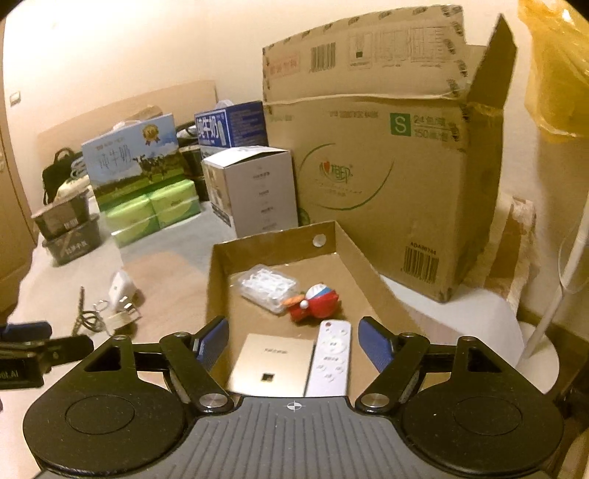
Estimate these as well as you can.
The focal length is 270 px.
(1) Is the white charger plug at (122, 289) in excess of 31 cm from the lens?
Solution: Yes
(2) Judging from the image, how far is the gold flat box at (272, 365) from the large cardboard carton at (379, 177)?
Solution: About 27.4 cm apart.
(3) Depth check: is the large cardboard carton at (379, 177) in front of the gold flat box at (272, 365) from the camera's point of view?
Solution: No
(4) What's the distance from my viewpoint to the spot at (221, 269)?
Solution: Approximately 43.7 cm.
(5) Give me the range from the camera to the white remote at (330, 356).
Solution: Depth: 29.1 cm.
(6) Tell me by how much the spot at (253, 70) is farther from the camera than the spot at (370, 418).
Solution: Roughly 129.5 cm.
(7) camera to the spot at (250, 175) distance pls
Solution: Estimated at 44.5 cm.
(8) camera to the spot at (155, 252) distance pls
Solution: Its depth is about 57.5 cm.
